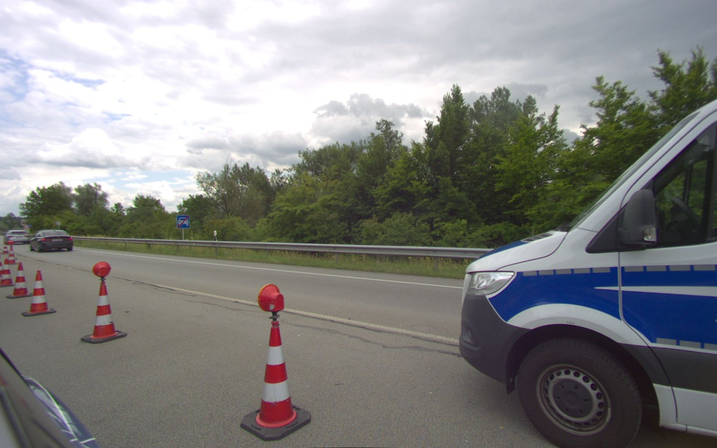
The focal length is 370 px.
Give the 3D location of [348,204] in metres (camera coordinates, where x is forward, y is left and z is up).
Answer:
(21.32, 0.25, 1.00)

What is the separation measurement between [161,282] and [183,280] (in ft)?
1.80

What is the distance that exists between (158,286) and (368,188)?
14.1 metres

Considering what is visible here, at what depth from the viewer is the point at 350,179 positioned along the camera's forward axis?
73.0ft

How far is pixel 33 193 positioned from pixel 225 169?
1865 inches

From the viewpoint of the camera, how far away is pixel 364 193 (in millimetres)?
22507

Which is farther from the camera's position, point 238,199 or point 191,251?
point 238,199

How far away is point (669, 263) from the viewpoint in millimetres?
2064

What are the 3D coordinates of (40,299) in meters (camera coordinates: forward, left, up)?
(8.10, 6.79, -1.62)

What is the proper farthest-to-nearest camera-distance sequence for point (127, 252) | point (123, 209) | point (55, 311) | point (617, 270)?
point (123, 209), point (127, 252), point (55, 311), point (617, 270)

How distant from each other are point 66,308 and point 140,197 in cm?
6328

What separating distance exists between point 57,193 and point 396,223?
3341 inches

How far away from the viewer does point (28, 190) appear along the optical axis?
71495 mm

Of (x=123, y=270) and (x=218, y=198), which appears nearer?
(x=123, y=270)

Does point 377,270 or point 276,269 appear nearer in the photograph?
point 377,270

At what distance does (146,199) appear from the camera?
62070 millimetres

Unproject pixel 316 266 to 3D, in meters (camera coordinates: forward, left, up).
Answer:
(13.43, 1.30, -1.55)

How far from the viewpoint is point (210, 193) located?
51254mm

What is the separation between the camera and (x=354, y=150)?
254 ft

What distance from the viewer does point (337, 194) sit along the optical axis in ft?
73.8

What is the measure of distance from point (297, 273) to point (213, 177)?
41.5 meters

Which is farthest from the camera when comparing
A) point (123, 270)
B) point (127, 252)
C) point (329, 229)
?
point (127, 252)

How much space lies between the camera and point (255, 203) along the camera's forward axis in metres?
51.8
